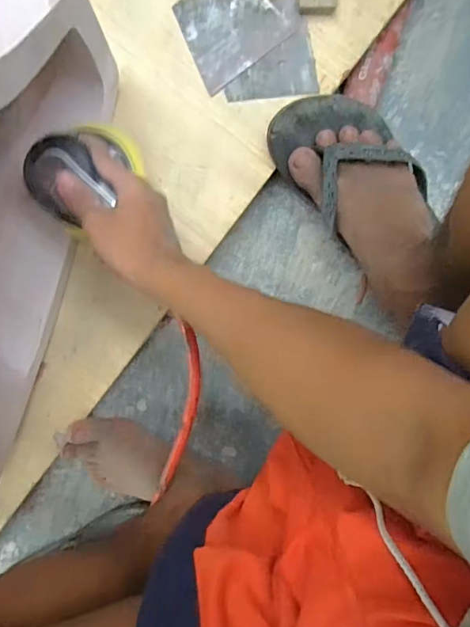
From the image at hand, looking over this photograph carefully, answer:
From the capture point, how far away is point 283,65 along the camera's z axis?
1.686ft

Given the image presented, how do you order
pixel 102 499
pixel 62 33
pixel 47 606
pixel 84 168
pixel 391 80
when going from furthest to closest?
pixel 102 499
pixel 391 80
pixel 84 168
pixel 62 33
pixel 47 606

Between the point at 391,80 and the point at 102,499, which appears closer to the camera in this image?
the point at 391,80

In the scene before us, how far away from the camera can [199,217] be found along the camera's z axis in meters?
0.55

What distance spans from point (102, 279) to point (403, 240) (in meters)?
0.33

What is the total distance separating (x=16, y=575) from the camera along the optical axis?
386mm

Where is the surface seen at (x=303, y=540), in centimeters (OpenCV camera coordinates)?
(5.1, 17.1, 36.8)

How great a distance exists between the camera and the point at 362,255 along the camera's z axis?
1.658ft

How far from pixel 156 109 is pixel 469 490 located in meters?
0.48

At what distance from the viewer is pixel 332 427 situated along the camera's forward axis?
30.2 centimetres

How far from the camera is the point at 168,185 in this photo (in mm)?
542

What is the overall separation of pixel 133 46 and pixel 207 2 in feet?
0.30

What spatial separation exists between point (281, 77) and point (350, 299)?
26.2cm

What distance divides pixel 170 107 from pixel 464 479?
0.47m

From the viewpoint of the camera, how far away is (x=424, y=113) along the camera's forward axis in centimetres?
55.0

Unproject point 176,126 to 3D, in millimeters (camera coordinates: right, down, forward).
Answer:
(-66, -208, 533)

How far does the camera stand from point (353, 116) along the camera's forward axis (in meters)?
0.50

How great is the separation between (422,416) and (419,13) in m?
0.48

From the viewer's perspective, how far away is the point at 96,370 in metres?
0.58

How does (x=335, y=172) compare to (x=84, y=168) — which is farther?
(x=335, y=172)

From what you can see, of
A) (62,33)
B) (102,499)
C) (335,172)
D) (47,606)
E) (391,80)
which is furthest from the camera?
(102,499)

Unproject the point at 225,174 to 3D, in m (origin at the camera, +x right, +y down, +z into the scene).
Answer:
(-0.010, -0.154, 0.532)

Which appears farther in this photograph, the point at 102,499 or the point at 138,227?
the point at 102,499
